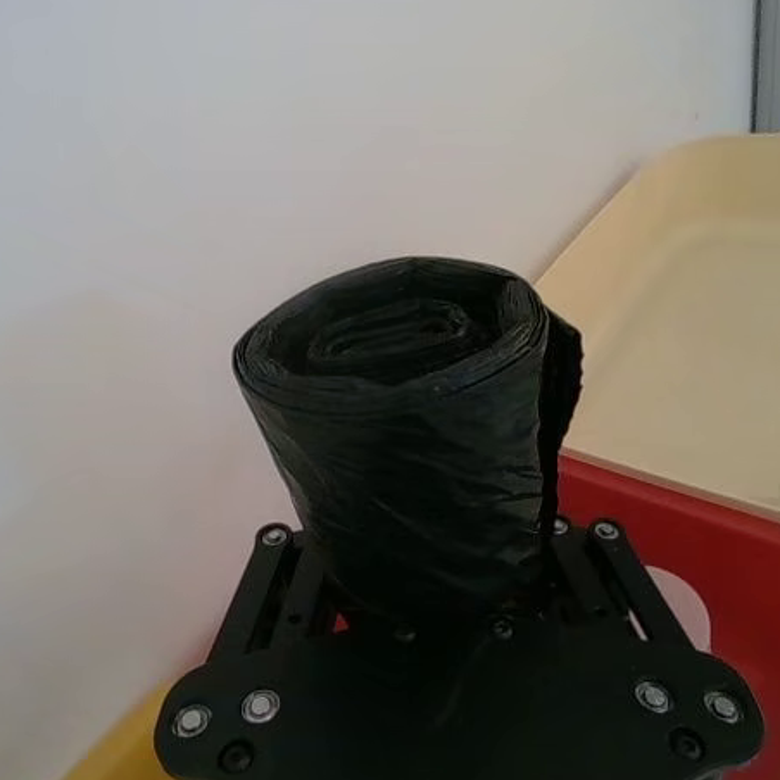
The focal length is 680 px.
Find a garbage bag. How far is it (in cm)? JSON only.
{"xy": [456, 442], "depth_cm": 9.7}
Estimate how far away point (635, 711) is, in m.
0.098
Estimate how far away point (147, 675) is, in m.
0.282
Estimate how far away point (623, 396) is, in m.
0.465
